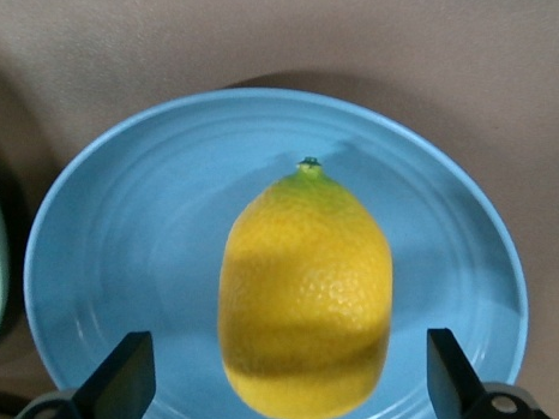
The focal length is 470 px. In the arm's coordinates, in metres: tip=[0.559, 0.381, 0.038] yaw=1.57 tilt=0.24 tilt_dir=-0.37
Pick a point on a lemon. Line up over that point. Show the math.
Lemon: at (304, 292)
Spot straight below the gripper: (291, 336)
Error right in the picture ≈ 0.007 m
Error up in the picture ≈ 0.028 m
Picture right, in the arm's axes = (cos(yaw), sin(yaw)) = (cos(1.57), sin(1.57)) = (0.001, 1.000)
Picture up, in the arm's axes = (-sin(yaw), cos(yaw)) = (-1.000, 0.001)
Move = error right * picture right + error up * picture up = 0.007 * (0.001, 1.000) + 0.028 * (-1.000, 0.001) = (-0.028, 0.007) m
Target = tip + move = (0.559, 0.381) + (-0.028, 0.007) = (0.531, 0.388) m
Length of the move = sqrt((-0.028)^2 + 0.007^2) = 0.029 m
Lined up already (within 0.02 m)? 0.029 >= 0.02, so no
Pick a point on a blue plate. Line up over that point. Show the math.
Blue plate: at (103, 237)
Spot straight below the gripper: (291, 336)
Error right in the picture ≈ -0.078 m
Error up in the picture ≈ 0.023 m
Picture right, in the arm's axes = (cos(yaw), sin(yaw)) = (cos(1.57), sin(1.57)) = (0.001, 1.000)
Picture up, in the arm's axes = (-sin(yaw), cos(yaw)) = (-1.000, 0.001)
Move = error right * picture right + error up * picture up = -0.078 * (0.001, 1.000) + 0.023 * (-1.000, 0.001) = (-0.023, -0.078) m
Target = tip + move = (0.559, 0.381) + (-0.023, -0.078) = (0.536, 0.303) m
Length of the move = sqrt((-0.023)^2 + (-0.078)^2) = 0.081 m
Lined up already (within 0.02 m)? 0.081 >= 0.02, so no
